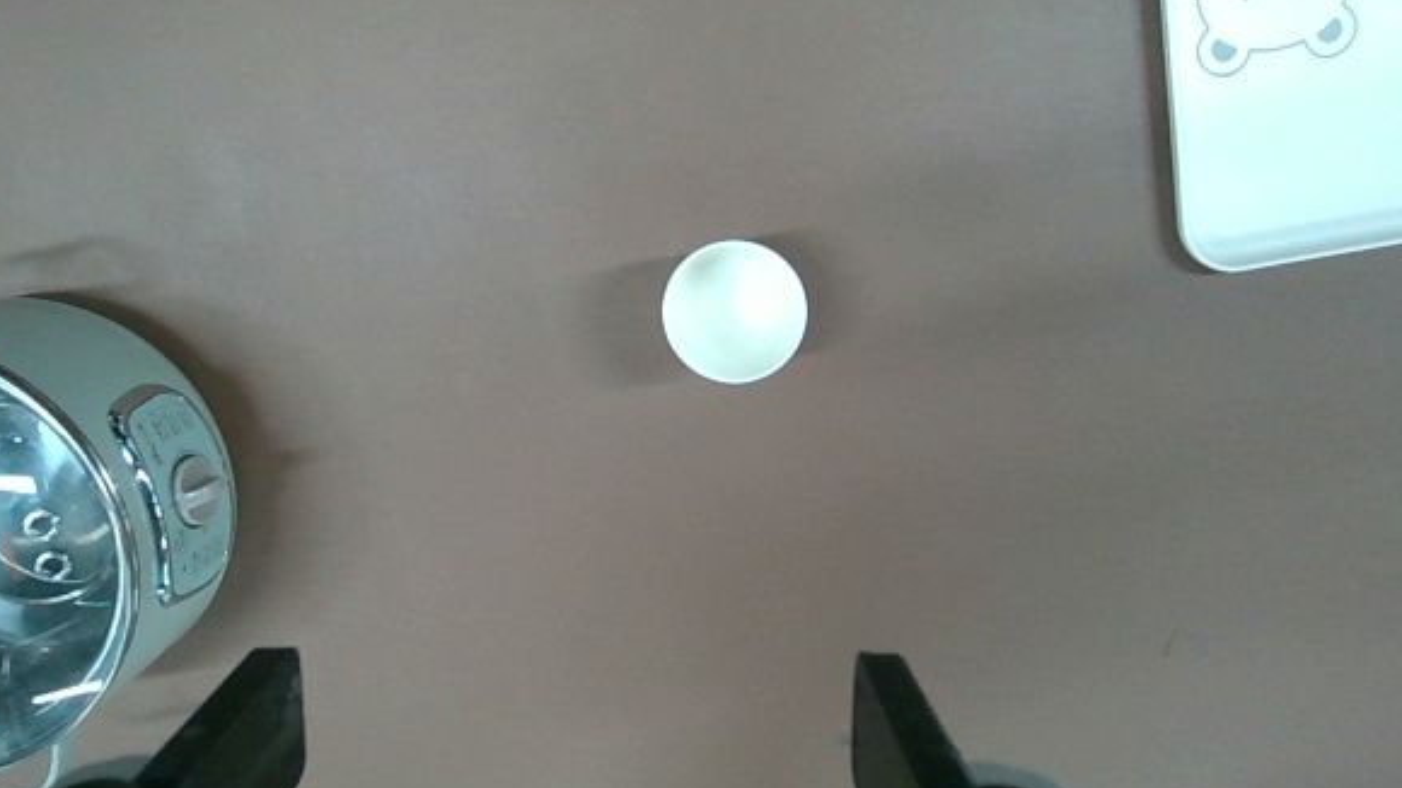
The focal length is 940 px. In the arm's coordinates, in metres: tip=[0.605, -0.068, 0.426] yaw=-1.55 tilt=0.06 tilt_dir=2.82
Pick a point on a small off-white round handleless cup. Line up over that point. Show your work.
Small off-white round handleless cup: at (733, 308)
Where the gripper would land: (633, 351)
Gap right in the picture ~ 0.058 m
Gap up in the picture ~ 0.033 m
Picture right, in the arm's axes = (cos(yaw), sin(yaw)) = (cos(-1.55), sin(-1.55)) = (0.021, -1.000)
Picture up, in the arm's axes = (-sin(yaw), cos(yaw)) = (1.000, 0.021)
Move = gap right * picture right + gap up * picture up = 0.058 * (0.021, -1.000) + 0.033 * (1.000, 0.021) = (0.034, -0.057) m
Goal = tip + move = (0.605, -0.068) + (0.034, -0.057) = (0.639, -0.125) m
Distance to move = sqrt(0.034**2 + (-0.057)**2) = 0.066 m
Lined up to begin with (within 0.02 m)? 0.066 >= 0.02, so no
